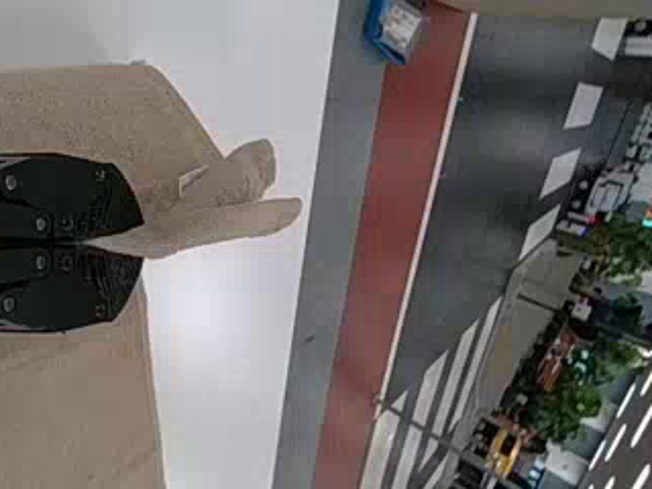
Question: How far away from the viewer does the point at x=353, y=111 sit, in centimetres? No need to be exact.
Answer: The point at x=353, y=111 has a depth from the camera of 205 centimetres.

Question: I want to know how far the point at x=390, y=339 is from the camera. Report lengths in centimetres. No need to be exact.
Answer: The estimated depth of the point at x=390, y=339 from the camera is 344 centimetres.

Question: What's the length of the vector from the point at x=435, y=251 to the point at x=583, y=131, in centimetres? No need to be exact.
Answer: The distance separating the point at x=435, y=251 and the point at x=583, y=131 is roughly 469 centimetres.

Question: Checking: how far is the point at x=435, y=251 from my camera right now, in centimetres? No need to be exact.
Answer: The point at x=435, y=251 is at a depth of 353 centimetres.

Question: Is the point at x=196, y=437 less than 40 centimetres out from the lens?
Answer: no

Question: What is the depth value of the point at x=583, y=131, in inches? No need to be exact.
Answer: The point at x=583, y=131 has a depth from the camera of 266 inches.

